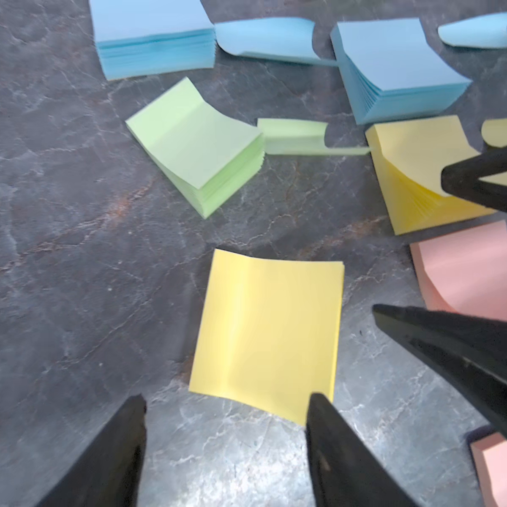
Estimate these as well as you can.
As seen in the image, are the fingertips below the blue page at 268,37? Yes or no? Yes
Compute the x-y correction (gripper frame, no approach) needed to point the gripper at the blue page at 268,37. 37 mm to the right; 125 mm up
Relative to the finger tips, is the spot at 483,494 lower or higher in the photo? Lower
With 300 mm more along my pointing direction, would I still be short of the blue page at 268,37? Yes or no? No
